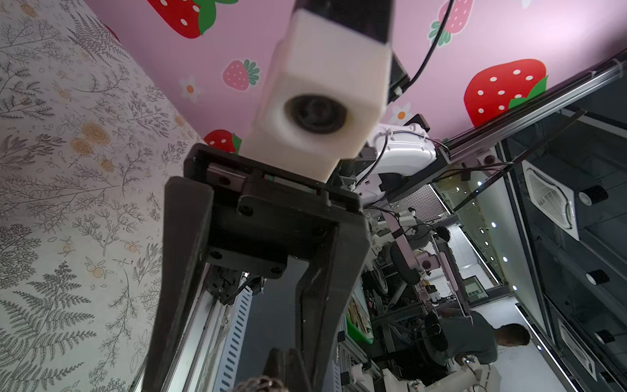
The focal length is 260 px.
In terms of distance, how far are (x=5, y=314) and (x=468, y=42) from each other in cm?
85.4

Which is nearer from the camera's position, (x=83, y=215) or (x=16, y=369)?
(x=16, y=369)

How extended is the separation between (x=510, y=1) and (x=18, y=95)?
85.5 centimetres

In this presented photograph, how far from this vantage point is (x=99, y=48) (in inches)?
18.82

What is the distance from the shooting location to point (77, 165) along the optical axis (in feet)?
1.103

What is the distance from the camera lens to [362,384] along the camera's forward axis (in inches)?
28.93

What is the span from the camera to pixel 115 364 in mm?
267

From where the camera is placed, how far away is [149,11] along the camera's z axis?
57.4cm

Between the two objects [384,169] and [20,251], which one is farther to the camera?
[384,169]

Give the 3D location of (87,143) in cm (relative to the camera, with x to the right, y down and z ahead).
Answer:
(-34.5, -7.4, 36.4)

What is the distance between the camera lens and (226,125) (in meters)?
0.709

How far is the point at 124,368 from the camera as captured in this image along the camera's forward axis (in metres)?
0.274

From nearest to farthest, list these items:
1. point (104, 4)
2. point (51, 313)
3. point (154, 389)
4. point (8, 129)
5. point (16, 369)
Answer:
1. point (154, 389)
2. point (16, 369)
3. point (51, 313)
4. point (8, 129)
5. point (104, 4)

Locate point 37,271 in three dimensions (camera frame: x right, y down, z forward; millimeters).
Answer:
(-301, 76, 247)

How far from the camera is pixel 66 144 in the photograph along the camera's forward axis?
0.336 meters

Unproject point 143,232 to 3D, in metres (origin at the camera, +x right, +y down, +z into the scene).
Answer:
(-0.268, 0.054, 0.377)

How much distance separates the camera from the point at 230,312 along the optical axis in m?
0.444

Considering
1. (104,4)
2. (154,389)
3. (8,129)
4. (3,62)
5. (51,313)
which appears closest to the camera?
(154,389)

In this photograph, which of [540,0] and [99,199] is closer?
[99,199]

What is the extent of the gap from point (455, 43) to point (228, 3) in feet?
1.670

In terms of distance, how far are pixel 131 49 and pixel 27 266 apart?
1.849ft

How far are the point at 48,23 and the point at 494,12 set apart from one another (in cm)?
83.2

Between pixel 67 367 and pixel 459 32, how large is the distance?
32.89 inches
